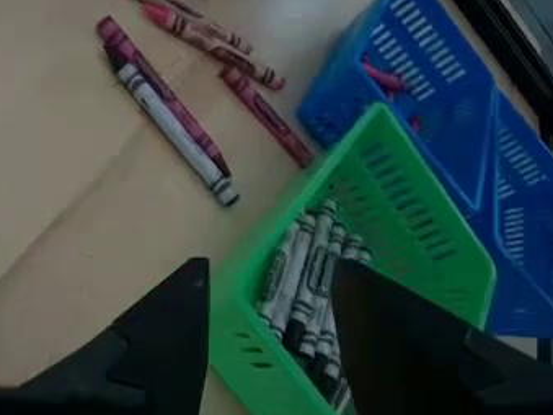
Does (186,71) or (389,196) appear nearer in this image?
(186,71)

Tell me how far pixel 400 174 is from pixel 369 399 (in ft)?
0.665

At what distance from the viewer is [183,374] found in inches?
2.91

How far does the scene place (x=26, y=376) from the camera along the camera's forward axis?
0.543ft

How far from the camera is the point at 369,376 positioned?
0.289 feet

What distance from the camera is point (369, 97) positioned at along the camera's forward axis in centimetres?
27.3

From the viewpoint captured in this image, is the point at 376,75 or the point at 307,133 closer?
the point at 307,133

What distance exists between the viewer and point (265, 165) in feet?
0.916

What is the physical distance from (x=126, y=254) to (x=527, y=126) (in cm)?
32.9

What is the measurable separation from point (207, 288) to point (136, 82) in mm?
163

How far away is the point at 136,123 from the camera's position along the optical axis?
0.230 m

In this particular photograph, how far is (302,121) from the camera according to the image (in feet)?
1.023

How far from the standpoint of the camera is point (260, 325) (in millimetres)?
165

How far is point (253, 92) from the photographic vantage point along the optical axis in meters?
0.283

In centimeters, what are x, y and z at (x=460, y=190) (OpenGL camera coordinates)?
(9.8, 0.9, -29.3)

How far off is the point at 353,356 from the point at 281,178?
0.195 metres

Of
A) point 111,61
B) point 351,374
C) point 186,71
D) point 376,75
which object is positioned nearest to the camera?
point 351,374

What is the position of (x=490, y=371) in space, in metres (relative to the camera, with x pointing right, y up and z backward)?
(0.025, -0.019, -0.065)

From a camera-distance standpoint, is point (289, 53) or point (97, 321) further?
point (289, 53)

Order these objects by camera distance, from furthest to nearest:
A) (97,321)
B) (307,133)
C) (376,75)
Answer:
(376,75) → (307,133) → (97,321)

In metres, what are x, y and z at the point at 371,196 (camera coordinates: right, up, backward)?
(0.050, 0.006, -0.291)

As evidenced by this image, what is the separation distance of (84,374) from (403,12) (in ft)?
1.228

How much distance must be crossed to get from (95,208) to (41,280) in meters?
0.036
